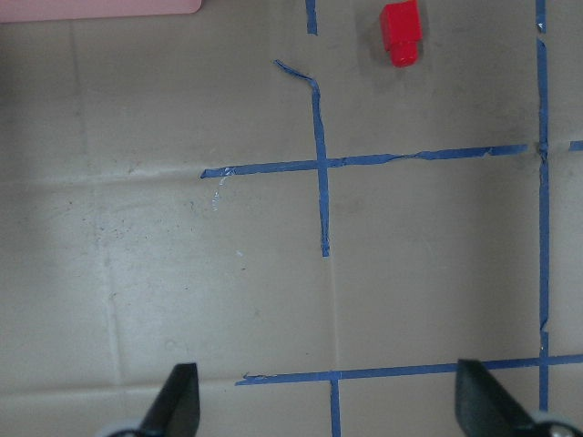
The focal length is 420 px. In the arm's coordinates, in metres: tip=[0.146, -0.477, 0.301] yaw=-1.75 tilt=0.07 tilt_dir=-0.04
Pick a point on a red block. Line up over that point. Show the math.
Red block: at (399, 17)
Where the gripper would land: (308, 258)
Error right in the image ≈ 0.092 m
Error up in the image ≈ 0.238 m
Image right, in the arm's axes = (cos(yaw), sin(yaw)) = (cos(-1.75), sin(-1.75)) = (-0.178, -0.984)
Image up, in the arm's axes = (-sin(yaw), cos(yaw)) = (0.984, -0.178)
Move = error right × image right + error up × image up = 0.092 × (-0.178, -0.984) + 0.238 × (0.984, -0.178) = (0.218, -0.133) m
New position = tip + move = (0.146, -0.477) + (0.218, -0.133) = (0.364, -0.610) m
Distance to move = √(0.218² + (-0.133)²) = 0.255 m
Lined up before the move (within 0.02 m)? 0.255 ≥ 0.02, so no
